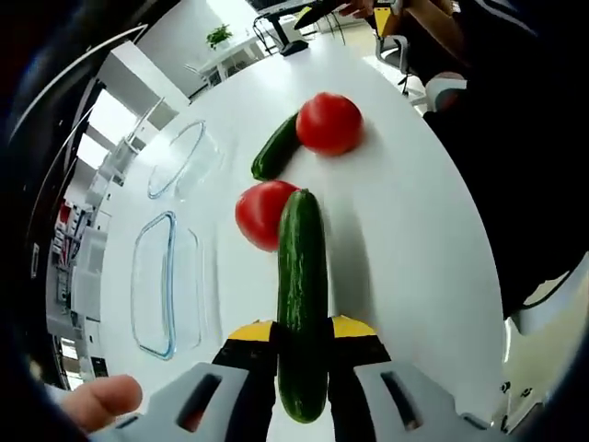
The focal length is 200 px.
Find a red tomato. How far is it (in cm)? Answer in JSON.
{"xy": [260, 204], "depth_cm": 16.2}
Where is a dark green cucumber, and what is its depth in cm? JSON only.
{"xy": [279, 149], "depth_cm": 22.9}
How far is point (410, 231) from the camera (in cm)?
16.0
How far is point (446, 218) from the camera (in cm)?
14.9
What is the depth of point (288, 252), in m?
0.12
